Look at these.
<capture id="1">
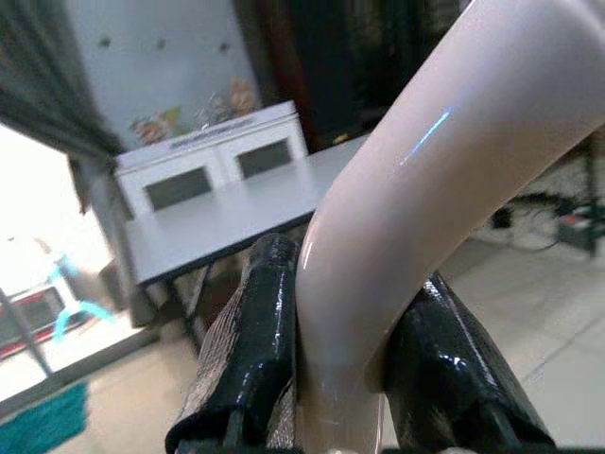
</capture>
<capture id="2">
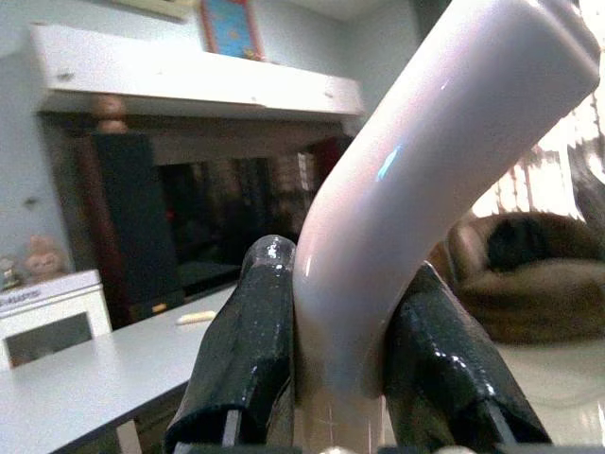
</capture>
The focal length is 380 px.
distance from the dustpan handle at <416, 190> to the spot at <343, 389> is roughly 3.9 cm
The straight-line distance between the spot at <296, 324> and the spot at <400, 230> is 2.5 cm.
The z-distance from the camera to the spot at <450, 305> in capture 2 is 6.5 cm.
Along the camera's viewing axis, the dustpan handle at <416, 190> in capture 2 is 6.0 cm out.
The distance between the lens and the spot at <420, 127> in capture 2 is 5.9 cm.
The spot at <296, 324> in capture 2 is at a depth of 6.8 cm.
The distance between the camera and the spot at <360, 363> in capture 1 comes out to 6.9 cm.
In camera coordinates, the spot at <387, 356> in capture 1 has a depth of 6.9 cm.
